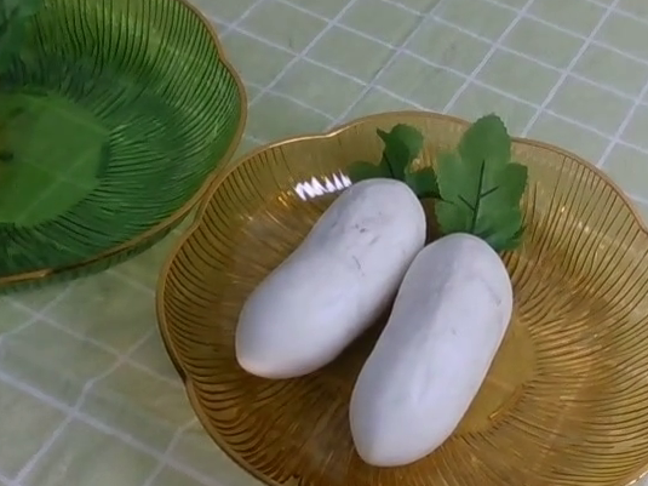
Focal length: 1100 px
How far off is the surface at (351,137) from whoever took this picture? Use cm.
Roughly 57.7 cm from the viewpoint.

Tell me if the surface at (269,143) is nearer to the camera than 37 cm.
No.

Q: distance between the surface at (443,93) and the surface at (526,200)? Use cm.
Around 12.2 cm, point to point.

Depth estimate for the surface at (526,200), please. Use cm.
56.4 cm or so.

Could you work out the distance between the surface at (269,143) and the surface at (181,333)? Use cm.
I get 16.1 cm.

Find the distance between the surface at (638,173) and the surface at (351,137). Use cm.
17.3 cm or so.

